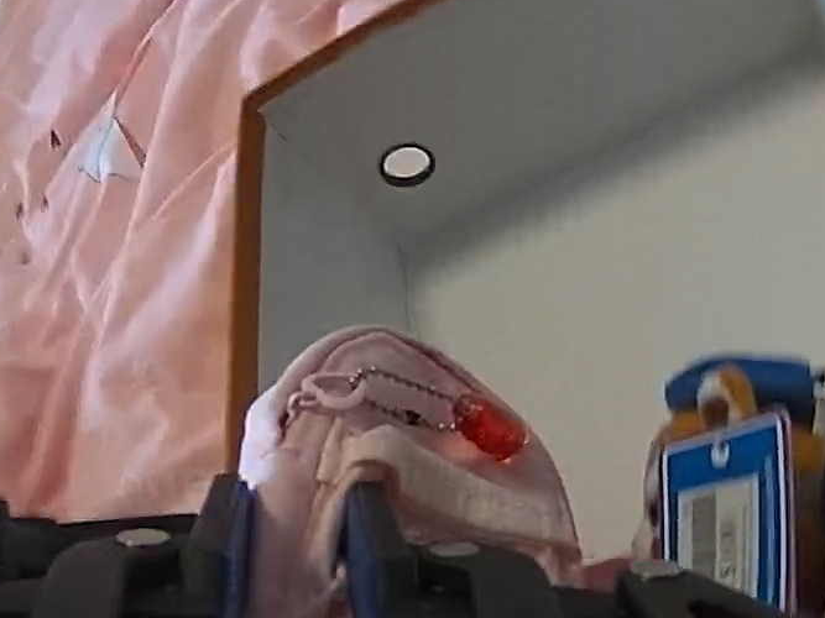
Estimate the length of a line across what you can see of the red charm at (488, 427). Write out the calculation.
True span ≈ 1.3 cm
Edge pixels: (456, 404), (521, 451)
Span in the image = √((521 - 456)² + (451 - 404)²) = 80 px
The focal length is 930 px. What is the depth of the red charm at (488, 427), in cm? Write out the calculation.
Distance = focal length × true span / span in the image = 930 × 1.3 / 80 = 15.1 cm
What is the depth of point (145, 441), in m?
0.436
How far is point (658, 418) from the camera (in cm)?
30.1
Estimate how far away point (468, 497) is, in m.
0.133
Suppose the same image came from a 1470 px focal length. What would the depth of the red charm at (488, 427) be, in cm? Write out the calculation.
Distance = focal length × true span / span in the image = 1470 × 1.3 / 80 = 23.9 cm
